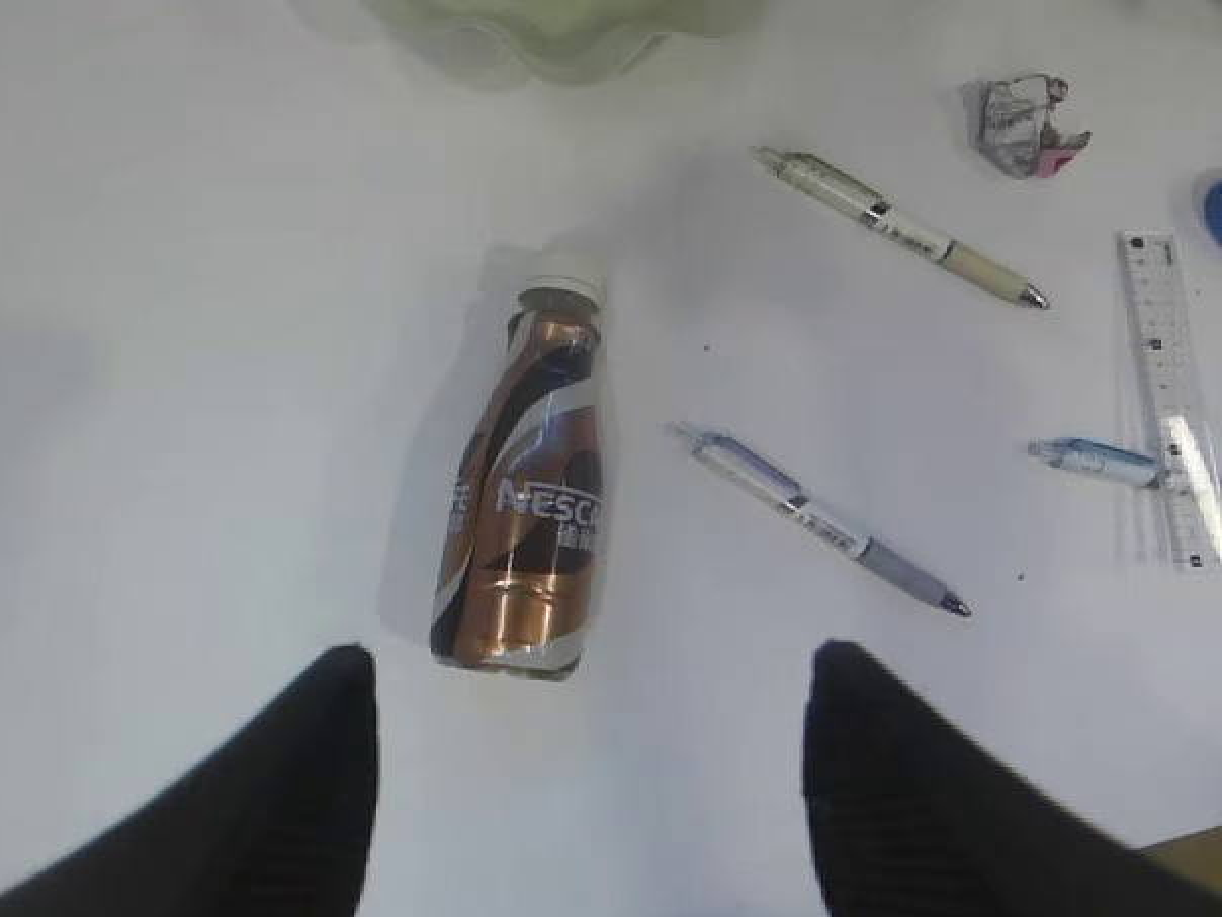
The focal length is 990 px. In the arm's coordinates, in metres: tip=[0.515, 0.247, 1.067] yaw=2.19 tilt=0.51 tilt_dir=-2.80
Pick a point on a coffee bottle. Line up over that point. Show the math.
Coffee bottle: at (531, 515)
Where the gripper would land: (484, 618)
Offset right in the image ≈ 0.016 m
Offset up in the image ≈ 0.036 m
Image right, in the arm's axes = (cos(yaw), sin(yaw)) = (cos(2.19), sin(2.19)) = (-0.580, 0.814)
Image up, in the arm's axes = (-sin(yaw), cos(yaw)) = (-0.814, -0.580)
Move = offset right * image right + offset up * image up = 0.016 * (-0.580, 0.814) + 0.036 * (-0.814, -0.580) = (-0.039, -0.008) m
Target = tip + move = (0.515, 0.247) + (-0.039, -0.008) = (0.476, 0.239) m
Distance to move = sqrt((-0.039)^2 + (-0.008)^2) = 0.040 m
Lined up to begin with (within 0.02 m)? 0.040 >= 0.02, so no
